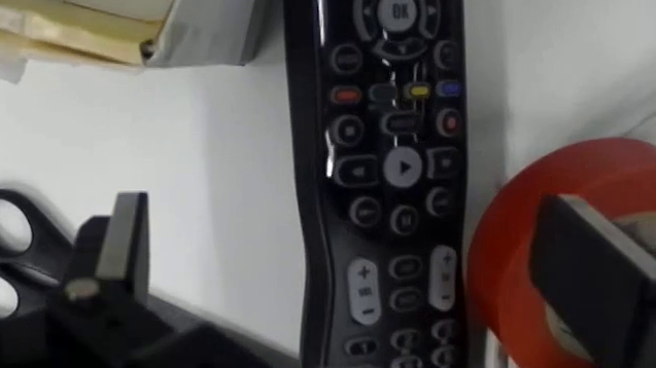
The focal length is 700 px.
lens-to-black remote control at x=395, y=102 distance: 18.5 cm.
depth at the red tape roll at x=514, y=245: 18.4 cm.
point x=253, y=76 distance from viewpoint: 22.3 cm.
